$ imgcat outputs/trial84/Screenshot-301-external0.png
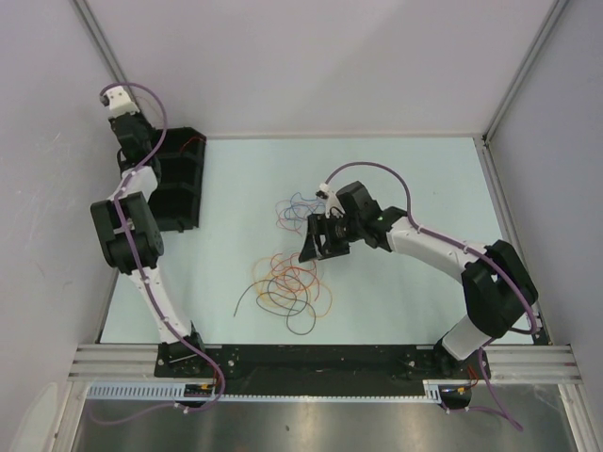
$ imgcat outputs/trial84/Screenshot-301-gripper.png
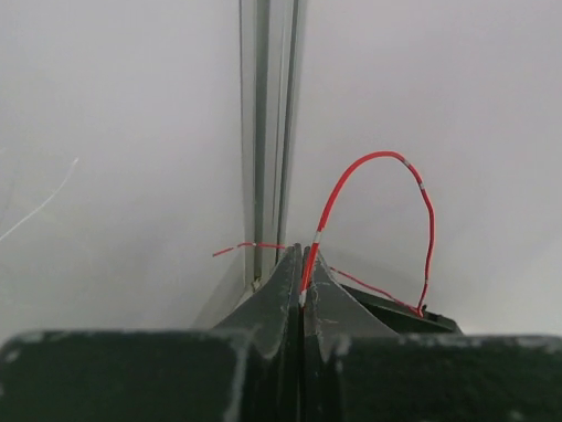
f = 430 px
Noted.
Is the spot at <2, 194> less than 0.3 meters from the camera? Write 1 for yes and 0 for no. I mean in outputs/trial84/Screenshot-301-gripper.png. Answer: 1
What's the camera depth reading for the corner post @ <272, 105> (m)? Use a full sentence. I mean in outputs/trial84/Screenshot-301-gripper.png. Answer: From the look of it, the corner post @ <272, 105> is 0.295 meters from the camera.
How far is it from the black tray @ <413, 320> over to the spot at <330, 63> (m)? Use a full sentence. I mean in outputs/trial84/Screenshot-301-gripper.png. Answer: From the black tray @ <413, 320> to the spot at <330, 63> it is 0.191 meters.
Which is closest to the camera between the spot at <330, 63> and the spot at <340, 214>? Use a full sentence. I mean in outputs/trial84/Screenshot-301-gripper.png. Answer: Out of the spot at <330, 63> and the spot at <340, 214>, closest to the camera is the spot at <330, 63>.
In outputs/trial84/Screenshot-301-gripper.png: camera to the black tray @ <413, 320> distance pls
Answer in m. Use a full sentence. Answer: The range from the camera to the black tray @ <413, 320> is 0.312 meters.
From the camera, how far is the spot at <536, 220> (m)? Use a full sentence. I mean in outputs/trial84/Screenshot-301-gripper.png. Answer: The spot at <536, 220> is at a depth of 0.284 meters.
